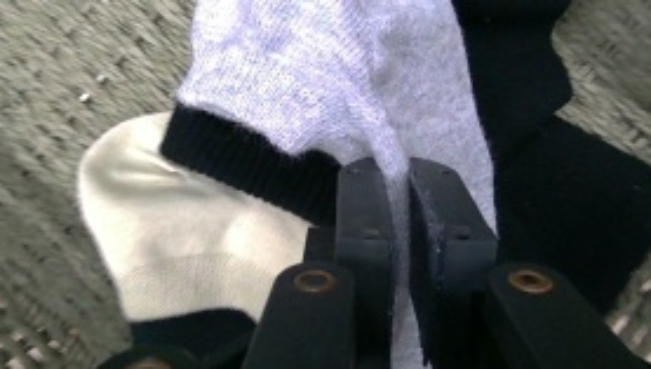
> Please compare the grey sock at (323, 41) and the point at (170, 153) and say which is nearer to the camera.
the grey sock at (323, 41)
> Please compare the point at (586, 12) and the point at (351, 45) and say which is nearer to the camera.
the point at (351, 45)
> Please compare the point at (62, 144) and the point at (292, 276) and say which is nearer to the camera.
the point at (292, 276)
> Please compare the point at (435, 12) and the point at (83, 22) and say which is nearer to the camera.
the point at (435, 12)
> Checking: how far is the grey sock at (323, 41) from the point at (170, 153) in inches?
approximately 3.3 in
